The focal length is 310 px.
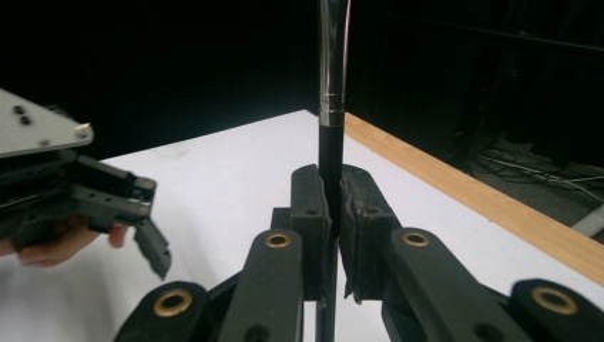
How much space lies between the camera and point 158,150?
502 millimetres

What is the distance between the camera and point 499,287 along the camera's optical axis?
298 mm

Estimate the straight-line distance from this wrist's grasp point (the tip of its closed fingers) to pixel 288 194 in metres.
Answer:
0.304

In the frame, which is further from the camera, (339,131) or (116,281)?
(116,281)

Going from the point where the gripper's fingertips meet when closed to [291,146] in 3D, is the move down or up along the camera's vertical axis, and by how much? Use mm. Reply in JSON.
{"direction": "up", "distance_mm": 48}

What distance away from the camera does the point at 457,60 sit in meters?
1.312

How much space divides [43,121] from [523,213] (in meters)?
0.513

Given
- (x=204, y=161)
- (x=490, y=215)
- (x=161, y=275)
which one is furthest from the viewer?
(x=204, y=161)

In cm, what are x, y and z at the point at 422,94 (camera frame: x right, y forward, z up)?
(56.5, 144.3, 35.5)

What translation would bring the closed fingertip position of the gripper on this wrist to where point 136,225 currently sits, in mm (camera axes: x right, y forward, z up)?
(-124, 103, -32)

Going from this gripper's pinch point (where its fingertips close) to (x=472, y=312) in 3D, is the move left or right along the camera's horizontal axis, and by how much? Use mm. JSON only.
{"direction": "right", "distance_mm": 19}

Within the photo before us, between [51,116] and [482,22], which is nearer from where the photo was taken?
[51,116]

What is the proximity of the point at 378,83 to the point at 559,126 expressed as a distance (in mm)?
1014

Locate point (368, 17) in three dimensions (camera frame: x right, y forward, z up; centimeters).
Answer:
(28.9, 133.8, 66.4)

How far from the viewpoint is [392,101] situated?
4.952ft

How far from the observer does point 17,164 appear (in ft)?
0.602

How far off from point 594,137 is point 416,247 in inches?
80.49

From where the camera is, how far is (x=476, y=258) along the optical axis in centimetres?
32.7

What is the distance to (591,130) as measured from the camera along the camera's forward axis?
59.81 inches

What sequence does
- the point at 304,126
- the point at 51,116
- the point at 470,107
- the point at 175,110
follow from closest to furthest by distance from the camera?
1. the point at 51,116
2. the point at 304,126
3. the point at 175,110
4. the point at 470,107

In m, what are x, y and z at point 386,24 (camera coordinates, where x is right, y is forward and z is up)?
(0.368, 1.332, 0.630)

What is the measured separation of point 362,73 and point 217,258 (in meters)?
1.331

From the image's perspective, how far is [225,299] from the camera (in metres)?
0.065

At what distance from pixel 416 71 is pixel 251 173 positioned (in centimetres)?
120.4

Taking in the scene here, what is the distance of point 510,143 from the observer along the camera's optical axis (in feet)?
6.083

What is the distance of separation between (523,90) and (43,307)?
6.848 ft

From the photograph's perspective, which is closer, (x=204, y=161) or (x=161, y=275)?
(x=161, y=275)
